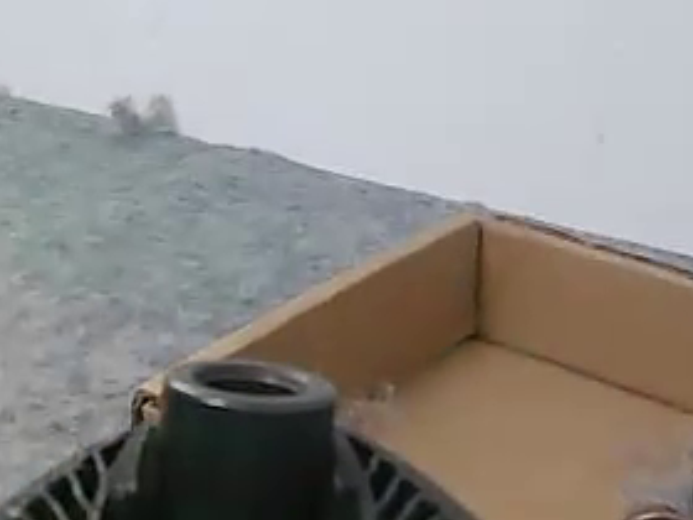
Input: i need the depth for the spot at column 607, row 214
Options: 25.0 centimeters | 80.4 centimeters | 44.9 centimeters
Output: 44.9 centimeters
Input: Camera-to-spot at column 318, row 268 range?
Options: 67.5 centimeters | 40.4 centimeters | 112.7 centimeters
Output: 40.4 centimeters
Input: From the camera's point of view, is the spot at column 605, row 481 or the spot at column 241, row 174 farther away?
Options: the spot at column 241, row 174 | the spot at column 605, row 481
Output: the spot at column 241, row 174
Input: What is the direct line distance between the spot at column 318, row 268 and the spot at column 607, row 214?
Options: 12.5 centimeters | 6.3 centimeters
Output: 12.5 centimeters
